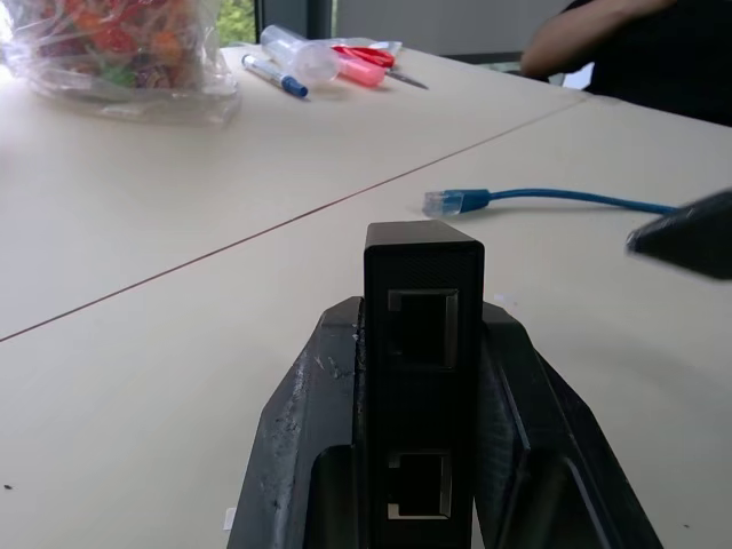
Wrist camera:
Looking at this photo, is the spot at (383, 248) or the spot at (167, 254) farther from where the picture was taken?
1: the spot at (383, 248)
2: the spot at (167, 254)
2

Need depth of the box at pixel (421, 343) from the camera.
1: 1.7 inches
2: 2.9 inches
2

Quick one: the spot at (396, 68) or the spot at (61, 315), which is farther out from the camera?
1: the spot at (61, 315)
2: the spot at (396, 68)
2

